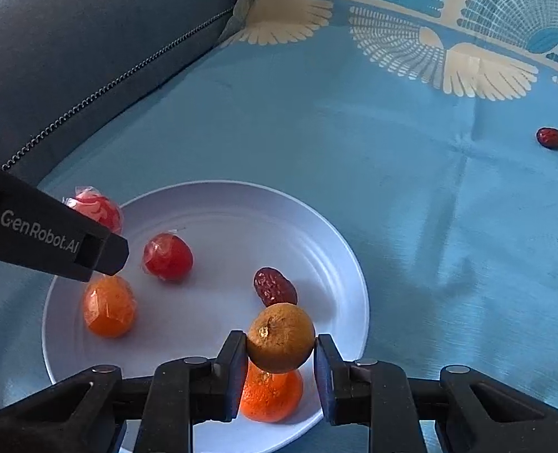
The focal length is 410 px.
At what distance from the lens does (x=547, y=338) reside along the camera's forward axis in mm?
232

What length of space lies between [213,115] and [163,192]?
13.1cm

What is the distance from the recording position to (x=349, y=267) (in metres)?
0.250

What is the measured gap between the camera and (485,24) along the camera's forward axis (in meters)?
0.465

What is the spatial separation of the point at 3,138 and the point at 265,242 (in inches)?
9.31

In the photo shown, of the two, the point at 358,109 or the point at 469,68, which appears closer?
the point at 358,109

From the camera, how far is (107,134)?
37.7cm

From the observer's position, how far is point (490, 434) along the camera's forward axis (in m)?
0.059

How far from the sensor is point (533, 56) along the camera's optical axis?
0.458 m

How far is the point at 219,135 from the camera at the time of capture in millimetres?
373

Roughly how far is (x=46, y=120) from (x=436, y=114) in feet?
1.244

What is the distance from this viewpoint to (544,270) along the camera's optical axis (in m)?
0.270

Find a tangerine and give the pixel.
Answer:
[270, 394]

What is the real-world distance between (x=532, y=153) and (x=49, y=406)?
431 mm

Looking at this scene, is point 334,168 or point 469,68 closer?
point 334,168

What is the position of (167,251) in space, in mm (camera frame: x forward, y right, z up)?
(257, -71, -16)

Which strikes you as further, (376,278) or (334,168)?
(334,168)

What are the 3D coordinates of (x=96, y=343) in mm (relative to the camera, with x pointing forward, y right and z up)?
(230, -112, -71)
